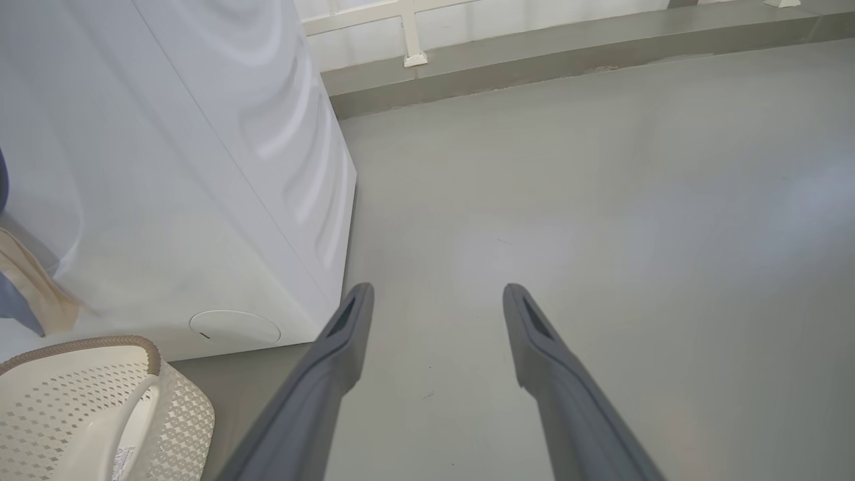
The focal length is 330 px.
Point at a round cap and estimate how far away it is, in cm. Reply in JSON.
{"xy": [233, 327], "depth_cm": 39.9}
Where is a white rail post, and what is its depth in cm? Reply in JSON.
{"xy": [410, 40], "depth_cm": 83.9}
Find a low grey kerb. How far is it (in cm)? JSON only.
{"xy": [567, 60], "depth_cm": 82.1}
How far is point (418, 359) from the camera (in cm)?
41.0
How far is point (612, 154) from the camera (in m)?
0.60
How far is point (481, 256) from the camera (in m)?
0.50
